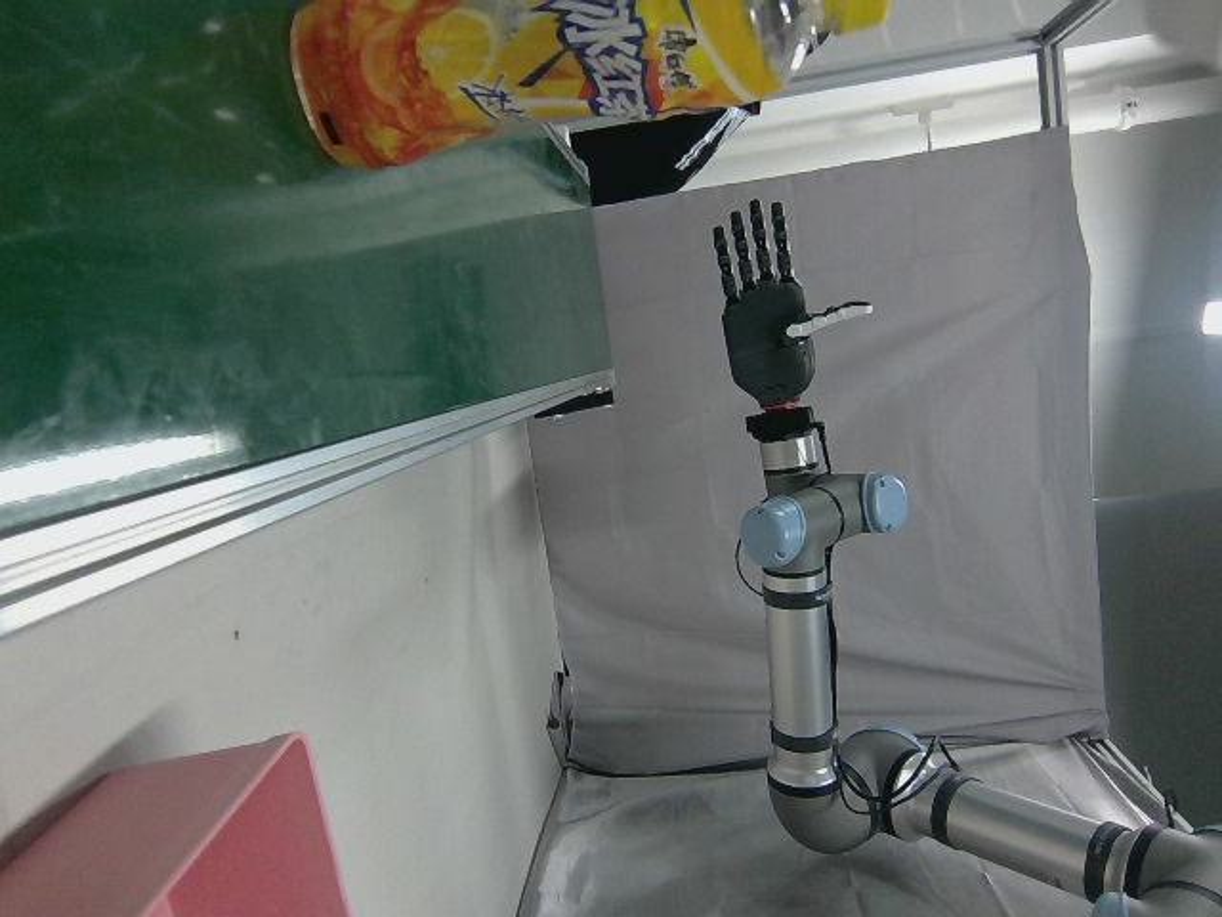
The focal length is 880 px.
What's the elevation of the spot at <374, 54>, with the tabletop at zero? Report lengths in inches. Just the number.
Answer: 1.2
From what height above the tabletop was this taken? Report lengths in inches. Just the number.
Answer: 5.4
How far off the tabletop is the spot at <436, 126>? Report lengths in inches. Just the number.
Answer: 1.7
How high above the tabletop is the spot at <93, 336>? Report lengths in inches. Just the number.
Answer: 0.0
